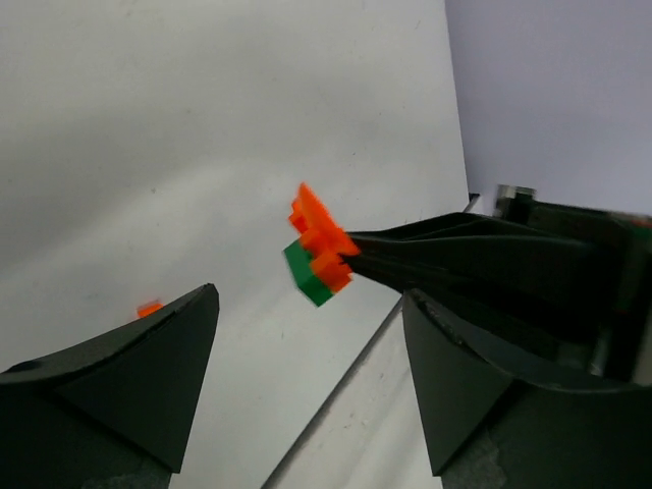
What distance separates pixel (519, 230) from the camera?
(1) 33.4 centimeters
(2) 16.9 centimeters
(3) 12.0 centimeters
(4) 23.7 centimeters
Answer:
(2) 16.9 centimeters
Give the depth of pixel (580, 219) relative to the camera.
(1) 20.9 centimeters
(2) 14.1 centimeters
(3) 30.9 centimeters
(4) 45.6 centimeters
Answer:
(2) 14.1 centimeters
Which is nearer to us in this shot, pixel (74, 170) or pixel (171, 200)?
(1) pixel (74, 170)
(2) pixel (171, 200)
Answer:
(1) pixel (74, 170)
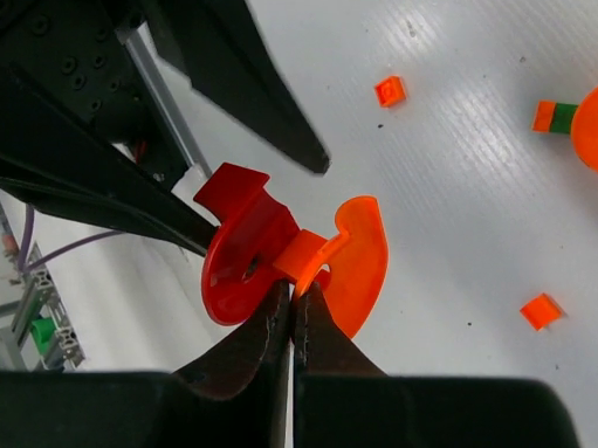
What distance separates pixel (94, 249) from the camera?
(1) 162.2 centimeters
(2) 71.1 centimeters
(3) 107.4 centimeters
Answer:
(2) 71.1 centimeters
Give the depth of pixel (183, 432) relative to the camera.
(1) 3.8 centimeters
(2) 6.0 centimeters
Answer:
(1) 3.8 centimeters
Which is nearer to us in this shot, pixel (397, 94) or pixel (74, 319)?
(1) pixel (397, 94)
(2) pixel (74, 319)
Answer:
(1) pixel (397, 94)
